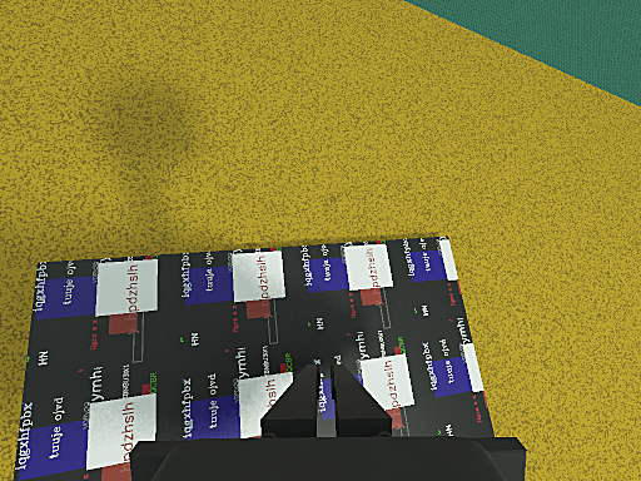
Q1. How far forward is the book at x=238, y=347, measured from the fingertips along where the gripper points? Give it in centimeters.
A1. 1.4

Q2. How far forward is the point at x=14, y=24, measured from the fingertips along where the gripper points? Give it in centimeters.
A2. 7.3

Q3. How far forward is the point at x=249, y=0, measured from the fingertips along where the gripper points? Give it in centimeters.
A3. 12.7

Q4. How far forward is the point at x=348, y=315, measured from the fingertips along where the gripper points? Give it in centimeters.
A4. 3.3

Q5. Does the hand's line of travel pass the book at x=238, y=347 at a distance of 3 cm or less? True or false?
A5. false

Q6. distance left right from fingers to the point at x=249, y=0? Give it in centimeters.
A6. left 6.0

